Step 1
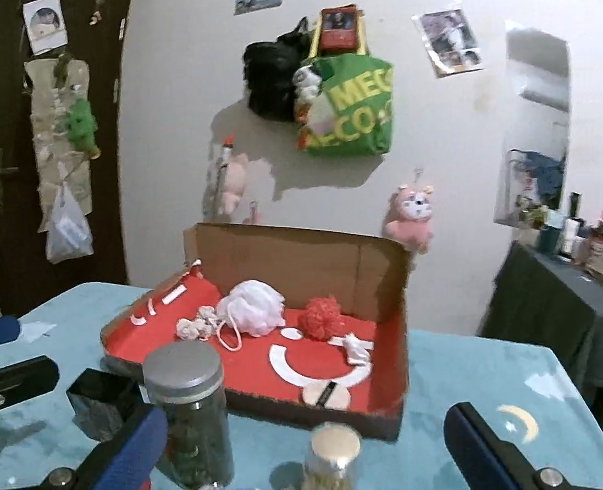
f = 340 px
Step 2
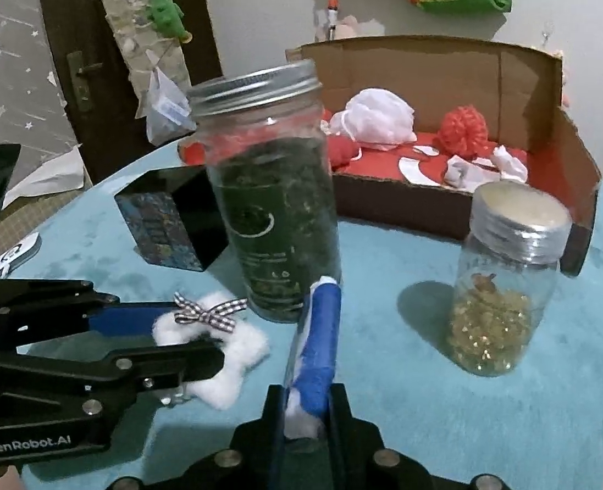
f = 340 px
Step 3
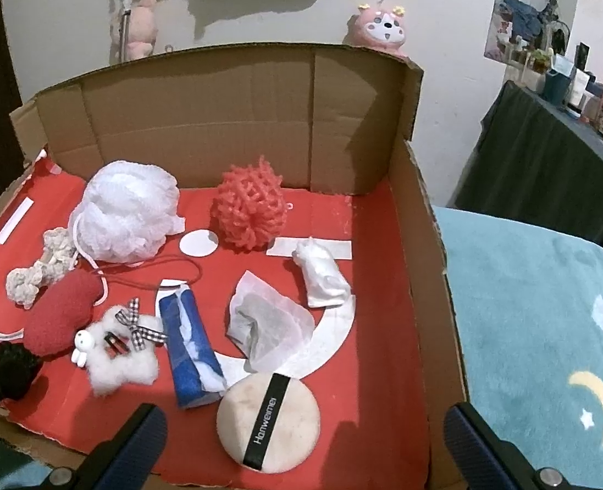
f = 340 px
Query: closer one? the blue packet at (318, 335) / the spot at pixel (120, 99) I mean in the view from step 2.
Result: I'd say the blue packet at (318, 335).
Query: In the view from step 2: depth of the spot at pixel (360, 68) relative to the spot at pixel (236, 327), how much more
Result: 26.5 centimetres, approximately.
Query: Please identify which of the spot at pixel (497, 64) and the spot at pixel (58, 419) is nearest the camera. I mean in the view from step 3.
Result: It's the spot at pixel (58, 419).
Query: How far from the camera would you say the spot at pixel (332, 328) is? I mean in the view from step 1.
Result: 46.2 centimetres.
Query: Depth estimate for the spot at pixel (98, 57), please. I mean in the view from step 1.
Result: Somewhere near 123.6 centimetres.
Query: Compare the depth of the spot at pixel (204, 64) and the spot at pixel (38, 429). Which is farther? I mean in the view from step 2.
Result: The spot at pixel (204, 64) is the more distant one.
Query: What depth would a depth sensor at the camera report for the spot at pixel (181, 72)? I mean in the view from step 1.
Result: Maybe 135.4 centimetres.
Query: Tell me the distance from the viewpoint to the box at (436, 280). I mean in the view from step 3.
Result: About 15.3 centimetres from the camera.
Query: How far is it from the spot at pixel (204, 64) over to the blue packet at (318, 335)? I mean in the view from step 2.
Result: About 166.7 centimetres apart.
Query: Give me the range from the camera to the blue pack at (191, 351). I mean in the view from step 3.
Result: That's 17.3 centimetres.
